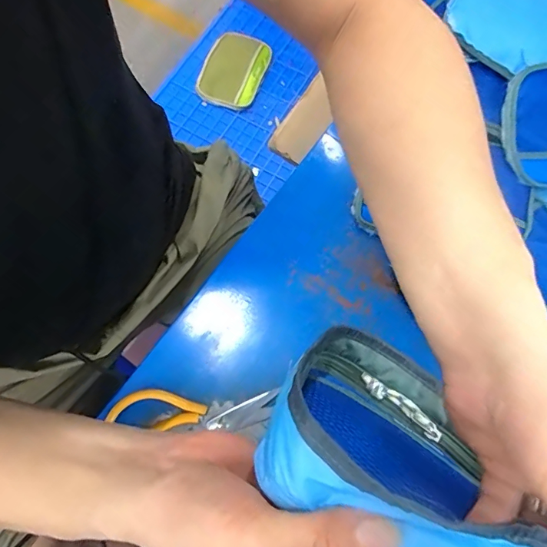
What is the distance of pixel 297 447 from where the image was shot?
203 millimetres

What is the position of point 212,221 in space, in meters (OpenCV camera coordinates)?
(-0.076, -0.064, 0.537)

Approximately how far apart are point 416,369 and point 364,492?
151mm

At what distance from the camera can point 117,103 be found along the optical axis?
46.6cm

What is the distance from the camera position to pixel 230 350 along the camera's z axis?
507mm

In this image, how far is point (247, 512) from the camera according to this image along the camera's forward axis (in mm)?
198

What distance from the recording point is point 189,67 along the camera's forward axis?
1.001 m

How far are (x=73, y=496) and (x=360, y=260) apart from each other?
394mm

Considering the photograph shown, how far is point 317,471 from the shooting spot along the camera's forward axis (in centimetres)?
19.5

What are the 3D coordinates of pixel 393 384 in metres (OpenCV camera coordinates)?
(0.089, 0.082, 0.323)

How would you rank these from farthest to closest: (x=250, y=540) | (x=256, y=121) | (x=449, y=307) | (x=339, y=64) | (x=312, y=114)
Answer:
(x=256, y=121) > (x=312, y=114) > (x=339, y=64) > (x=449, y=307) > (x=250, y=540)

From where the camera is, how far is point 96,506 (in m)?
0.220

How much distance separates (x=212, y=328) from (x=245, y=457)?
287mm

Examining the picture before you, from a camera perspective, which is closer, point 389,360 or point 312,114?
point 389,360

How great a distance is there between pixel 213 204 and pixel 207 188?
0.023 m

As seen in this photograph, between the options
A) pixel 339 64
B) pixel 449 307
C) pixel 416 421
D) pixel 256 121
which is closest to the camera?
pixel 449 307

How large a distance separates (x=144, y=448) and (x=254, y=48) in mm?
974

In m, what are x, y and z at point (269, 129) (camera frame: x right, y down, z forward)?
(-0.009, -0.317, 0.957)

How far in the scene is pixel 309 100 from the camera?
0.603 m

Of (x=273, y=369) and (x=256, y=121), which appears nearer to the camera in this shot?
(x=273, y=369)

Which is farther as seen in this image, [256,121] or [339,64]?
[256,121]

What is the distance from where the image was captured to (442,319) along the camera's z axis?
21.8 centimetres
